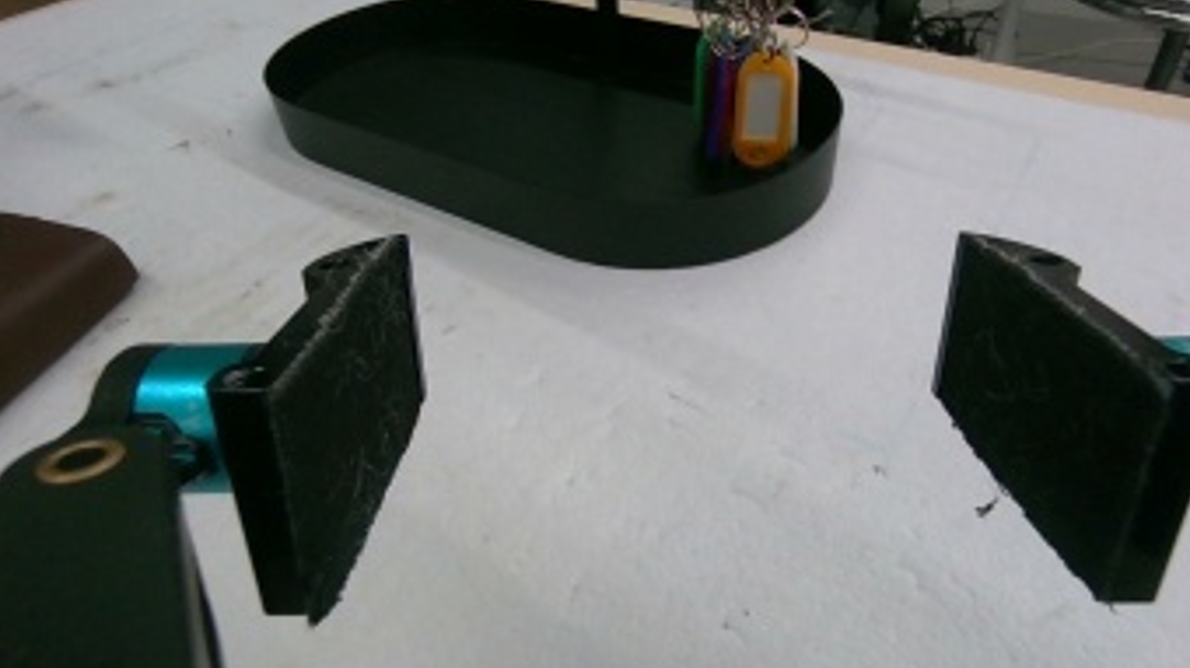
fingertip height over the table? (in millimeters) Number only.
94
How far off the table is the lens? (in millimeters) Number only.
174
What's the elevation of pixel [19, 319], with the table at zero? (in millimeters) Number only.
22
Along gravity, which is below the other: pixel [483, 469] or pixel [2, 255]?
pixel [483, 469]
